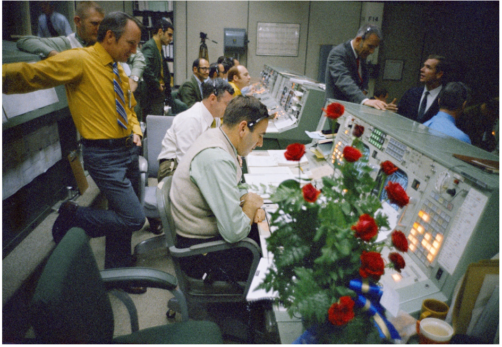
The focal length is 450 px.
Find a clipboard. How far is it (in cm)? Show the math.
Pixel: (481, 163)
Edges: (453, 155), (499, 168)
Apparent span = sqrt((499 - 453)**2 + (168 - 155)**2) = 48 px
Real span ~ 18.7 cm
Distance from the camera = focal length * real span / apparent span = 450 * 18.7 / 48 = 175.3 cm
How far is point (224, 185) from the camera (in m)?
2.012
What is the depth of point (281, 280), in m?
1.410
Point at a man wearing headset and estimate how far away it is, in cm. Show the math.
Pixel: (193, 124)
Edges: (157, 178), (226, 81)
Apparent span = sqrt((226 - 157)**2 + (178 - 81)**2) = 119 px
Real span ~ 79.7 cm
Distance from the camera = focal length * real span / apparent span = 450 * 79.7 / 119 = 301.4 cm
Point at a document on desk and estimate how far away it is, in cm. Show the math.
Pixel: (265, 182)
Edges: (246, 182), (294, 178)
Apparent span = sqrt((294 - 246)**2 + (182 - 178)**2) = 48 px
Real span ~ 29.0 cm
Distance from the camera = focal length * real span / apparent span = 450 * 29.0 / 48 = 271.9 cm
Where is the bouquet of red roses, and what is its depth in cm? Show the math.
Pixel: (334, 248)
Edges: (334, 106), (334, 341)
Apparent span = 341 - 106 = 235 px
Real span ~ 71.2 cm
Distance from the camera = focal length * real span / apparent span = 450 * 71.2 / 235 = 136.3 cm
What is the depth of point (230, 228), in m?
2.029
